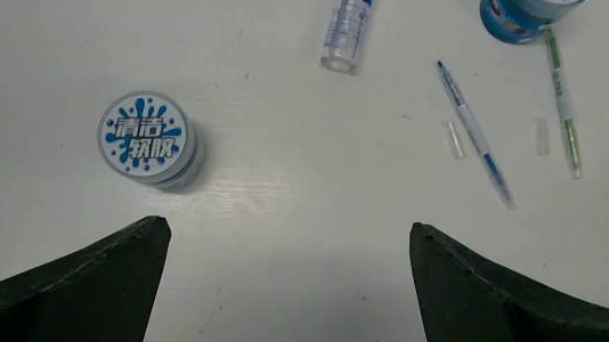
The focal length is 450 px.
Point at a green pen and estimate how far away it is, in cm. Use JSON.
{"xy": [563, 102], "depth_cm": 40.2}
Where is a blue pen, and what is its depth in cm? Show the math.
Location: (474, 133)
Opposite edges: (438, 60), (511, 206)
Size in pixels = √((511 − 438)² + (206 − 60)²) = 163 px
Actual size ≈ 14.4 cm
Depth = focal length × actual size / size in pixels = 450 × 14.4 / 163 = 39.8 cm
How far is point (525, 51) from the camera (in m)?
0.410
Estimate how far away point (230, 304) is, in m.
0.366
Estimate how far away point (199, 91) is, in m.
0.385
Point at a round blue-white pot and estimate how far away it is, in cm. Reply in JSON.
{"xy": [147, 137], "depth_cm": 30.9}
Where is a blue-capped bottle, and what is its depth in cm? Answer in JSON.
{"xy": [350, 11], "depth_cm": 37.2}
